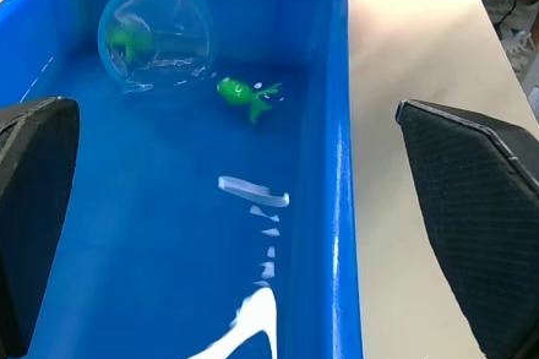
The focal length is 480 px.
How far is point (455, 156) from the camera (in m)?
0.079
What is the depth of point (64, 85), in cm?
30.5
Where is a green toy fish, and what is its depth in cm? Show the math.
Position in the image: (135, 42)
Endpoints: (117, 27), (143, 54)
Apparent span = sqrt((143 - 117)^2 + (54 - 27)^2) = 37 px
Physical span: about 2.4 cm
Depth = focal length * physical span / apparent span = 480 * 2.4 / 37 = 31.1 cm
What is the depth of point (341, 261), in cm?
13.3
